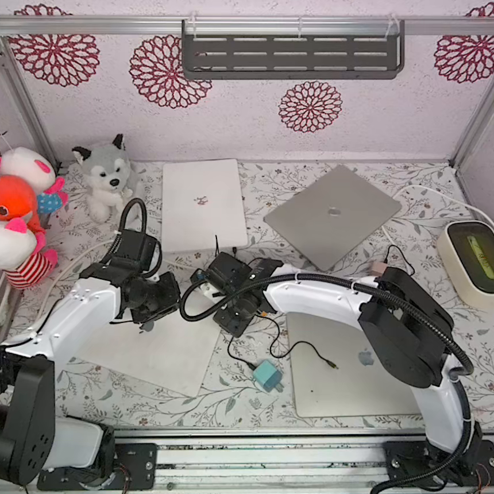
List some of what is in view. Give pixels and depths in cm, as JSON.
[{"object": "white pink plush striped", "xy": [13, 247], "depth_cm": 82.1}, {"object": "white pink plush top", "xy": [27, 163], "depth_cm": 95.2}]
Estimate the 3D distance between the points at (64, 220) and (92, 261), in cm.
15.9
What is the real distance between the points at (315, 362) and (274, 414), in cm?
12.9
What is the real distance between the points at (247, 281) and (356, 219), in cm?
51.2
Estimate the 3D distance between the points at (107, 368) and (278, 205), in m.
0.568
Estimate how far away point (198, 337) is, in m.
0.902
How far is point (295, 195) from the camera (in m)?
1.160
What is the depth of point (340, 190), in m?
1.186
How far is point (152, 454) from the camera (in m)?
0.766
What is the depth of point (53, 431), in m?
0.469
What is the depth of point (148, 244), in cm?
73.8
